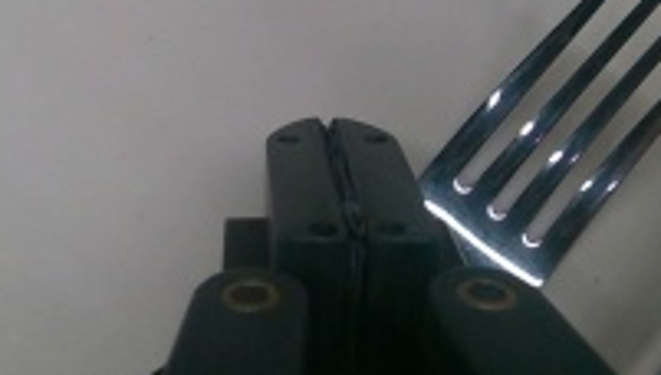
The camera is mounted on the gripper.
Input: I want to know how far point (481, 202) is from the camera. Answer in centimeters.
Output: It's roughly 10.3 cm from the lens.
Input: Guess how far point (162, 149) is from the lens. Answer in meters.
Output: That's 0.116 m.
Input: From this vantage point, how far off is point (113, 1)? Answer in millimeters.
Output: About 119 mm.
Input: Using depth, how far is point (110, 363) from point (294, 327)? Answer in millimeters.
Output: 59 mm or so.
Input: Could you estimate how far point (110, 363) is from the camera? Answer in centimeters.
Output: Depth: 11.1 cm.
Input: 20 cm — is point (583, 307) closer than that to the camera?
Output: Yes
